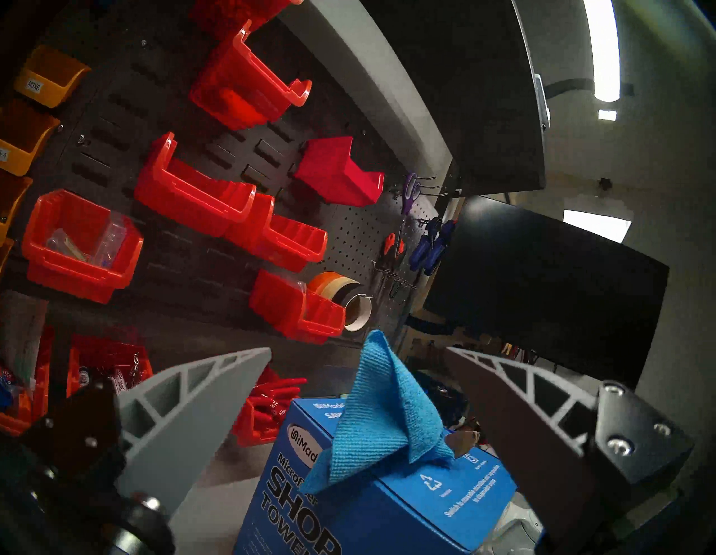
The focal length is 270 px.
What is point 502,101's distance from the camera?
0.587 metres

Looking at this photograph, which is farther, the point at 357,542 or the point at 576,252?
the point at 576,252

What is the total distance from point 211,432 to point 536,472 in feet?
0.300

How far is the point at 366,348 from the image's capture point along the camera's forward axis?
161 millimetres

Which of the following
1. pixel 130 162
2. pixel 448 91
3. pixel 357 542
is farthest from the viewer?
pixel 448 91

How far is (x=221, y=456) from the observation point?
1.382ft

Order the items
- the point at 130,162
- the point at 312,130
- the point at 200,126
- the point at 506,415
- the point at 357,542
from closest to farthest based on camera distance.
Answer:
the point at 506,415
the point at 357,542
the point at 130,162
the point at 200,126
the point at 312,130

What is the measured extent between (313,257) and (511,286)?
564 millimetres

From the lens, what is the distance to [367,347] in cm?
16.1

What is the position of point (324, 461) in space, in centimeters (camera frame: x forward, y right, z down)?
(16.6, -2.1, 11.9)

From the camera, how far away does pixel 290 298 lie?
417 mm

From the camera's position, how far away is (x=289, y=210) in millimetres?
512

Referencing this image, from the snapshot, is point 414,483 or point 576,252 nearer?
point 414,483

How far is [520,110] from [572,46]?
1.278 metres

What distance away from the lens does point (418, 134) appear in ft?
3.099

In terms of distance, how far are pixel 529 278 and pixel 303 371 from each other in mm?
615

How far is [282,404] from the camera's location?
0.413 m

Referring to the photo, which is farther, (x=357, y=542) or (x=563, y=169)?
(x=563, y=169)

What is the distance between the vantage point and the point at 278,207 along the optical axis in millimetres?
492

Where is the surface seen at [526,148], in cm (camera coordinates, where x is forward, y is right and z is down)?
(69.1, 47.2, -36.4)

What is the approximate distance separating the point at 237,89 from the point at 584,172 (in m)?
2.943

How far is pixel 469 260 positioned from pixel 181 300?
2.227ft

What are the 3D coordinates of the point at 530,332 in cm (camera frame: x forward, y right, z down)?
(66.1, 44.5, 13.7)
